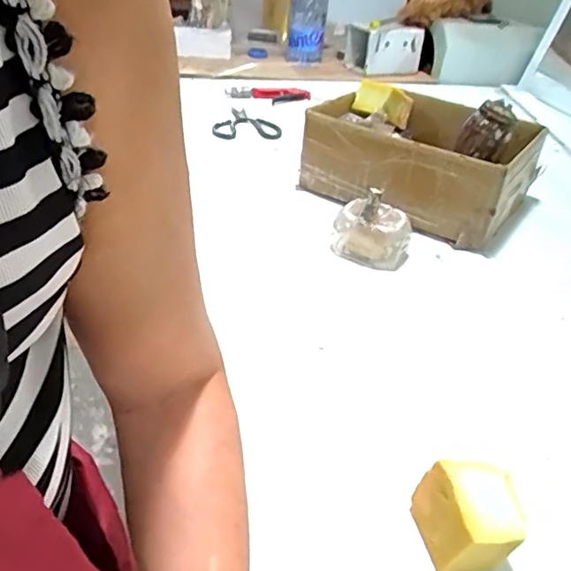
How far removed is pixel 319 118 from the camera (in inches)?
32.94

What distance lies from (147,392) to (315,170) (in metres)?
0.629

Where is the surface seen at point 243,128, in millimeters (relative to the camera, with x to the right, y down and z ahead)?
(-89, -331, 1148)

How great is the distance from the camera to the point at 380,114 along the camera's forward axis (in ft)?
3.095

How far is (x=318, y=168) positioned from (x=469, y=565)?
615 mm

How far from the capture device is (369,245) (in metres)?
0.708

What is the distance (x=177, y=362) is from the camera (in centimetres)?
28.7

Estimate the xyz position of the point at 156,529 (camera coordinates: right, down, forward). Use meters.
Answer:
(-0.066, 0.124, 0.278)

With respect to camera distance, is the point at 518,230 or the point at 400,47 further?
the point at 400,47

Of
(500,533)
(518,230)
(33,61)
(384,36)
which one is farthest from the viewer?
(384,36)

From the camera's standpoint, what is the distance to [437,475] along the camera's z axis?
398 millimetres

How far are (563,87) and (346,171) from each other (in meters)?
1.206

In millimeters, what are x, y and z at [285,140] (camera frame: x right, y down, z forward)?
(1, -282, 1055)

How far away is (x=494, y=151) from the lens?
79.7 cm

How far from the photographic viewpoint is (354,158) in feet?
2.650

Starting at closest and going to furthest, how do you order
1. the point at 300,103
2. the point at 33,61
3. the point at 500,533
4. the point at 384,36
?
1. the point at 33,61
2. the point at 500,533
3. the point at 300,103
4. the point at 384,36

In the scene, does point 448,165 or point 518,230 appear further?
point 518,230

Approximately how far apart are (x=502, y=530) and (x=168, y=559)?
0.748ft

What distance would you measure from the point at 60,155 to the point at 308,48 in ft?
5.082

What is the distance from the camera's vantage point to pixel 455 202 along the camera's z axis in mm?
763

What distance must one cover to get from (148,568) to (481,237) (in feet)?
2.142

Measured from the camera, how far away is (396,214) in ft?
2.412

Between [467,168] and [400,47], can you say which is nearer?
[467,168]
